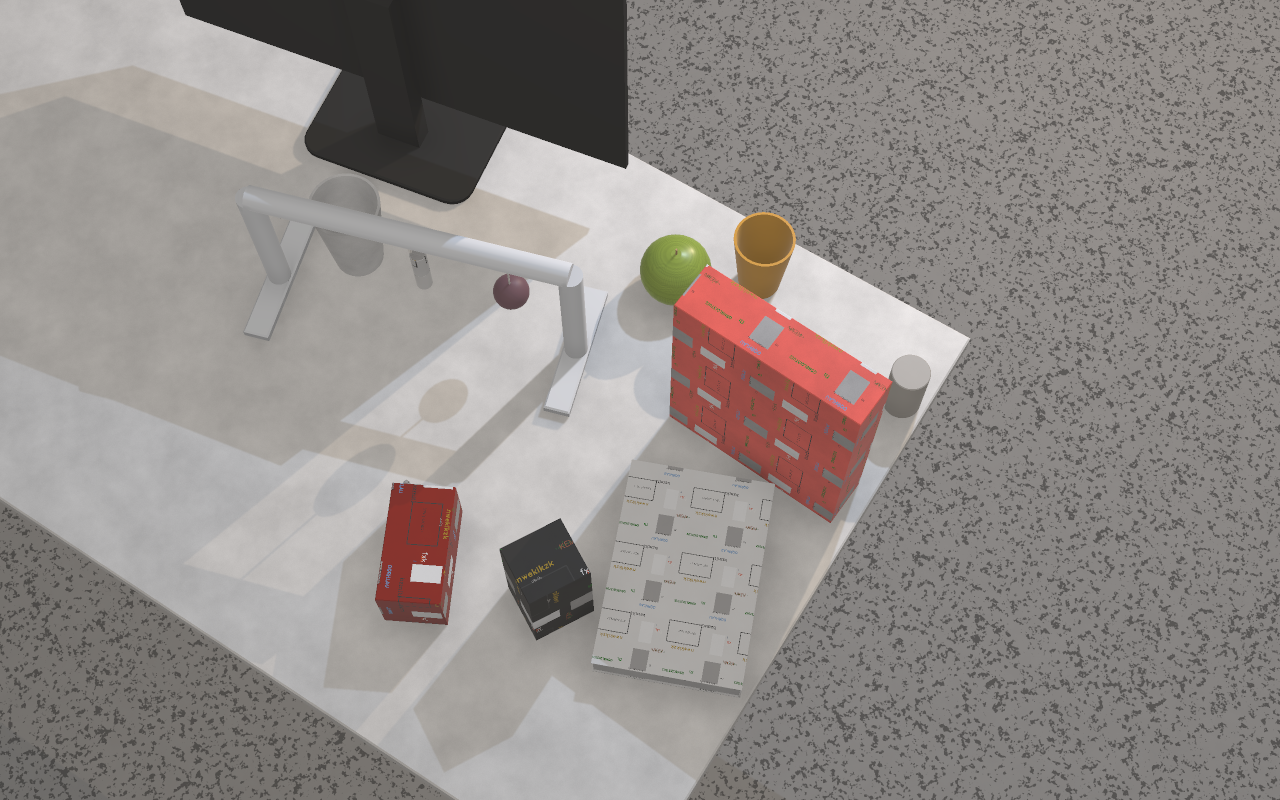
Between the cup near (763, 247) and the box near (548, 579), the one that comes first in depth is the box.
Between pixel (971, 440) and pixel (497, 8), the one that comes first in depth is pixel (497, 8).
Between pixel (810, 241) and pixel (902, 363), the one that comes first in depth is pixel (902, 363).
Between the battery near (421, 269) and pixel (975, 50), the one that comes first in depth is the battery near (421, 269).
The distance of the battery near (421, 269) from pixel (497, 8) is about 0.9 ft.
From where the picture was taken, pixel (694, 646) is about 5.6 ft away.
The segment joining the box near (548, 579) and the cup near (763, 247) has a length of 1.6 ft.
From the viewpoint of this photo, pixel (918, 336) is 6.2 ft away.
